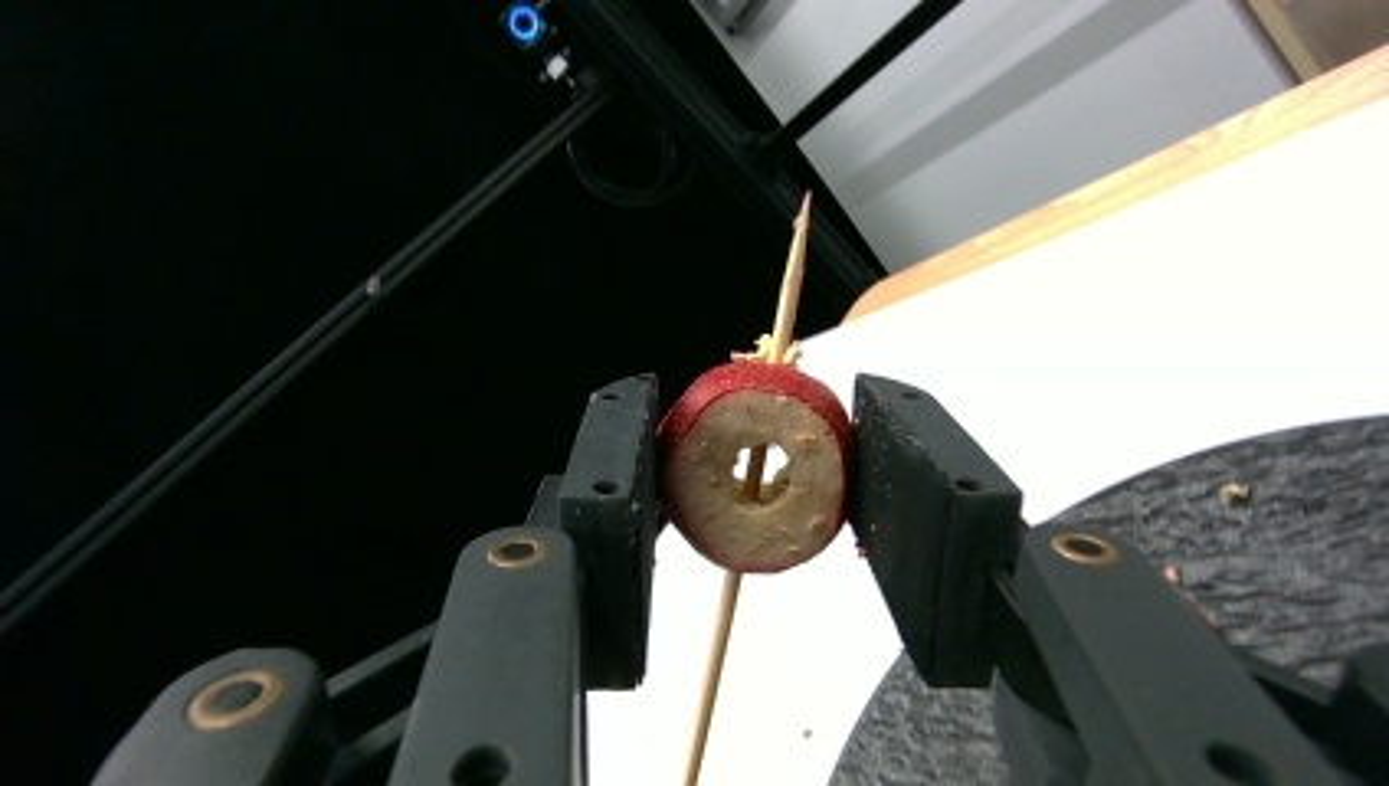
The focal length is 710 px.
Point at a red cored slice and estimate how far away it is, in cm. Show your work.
Pixel: (748, 404)
Edge pixels: (755, 361), (755, 571)
Apparent size = 571 − 361 = 210 px
Physical size ≈ 3.0 cm
Distance = focal length × physical size ÷ apparent size = 710 × 3.0 ÷ 210 = 10.1 cm
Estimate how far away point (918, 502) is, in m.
0.081
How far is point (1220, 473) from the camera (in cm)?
17.9
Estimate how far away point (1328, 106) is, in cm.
31.9
